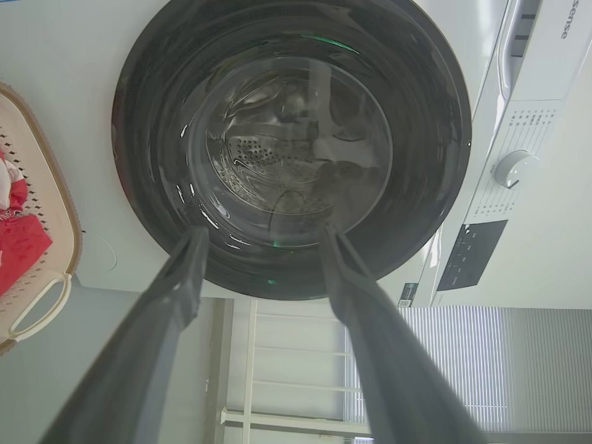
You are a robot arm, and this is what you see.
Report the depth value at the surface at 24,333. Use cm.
36.2
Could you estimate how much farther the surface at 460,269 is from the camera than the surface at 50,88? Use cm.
16.8
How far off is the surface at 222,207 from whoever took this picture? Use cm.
52.6
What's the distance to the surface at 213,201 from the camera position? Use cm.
51.0
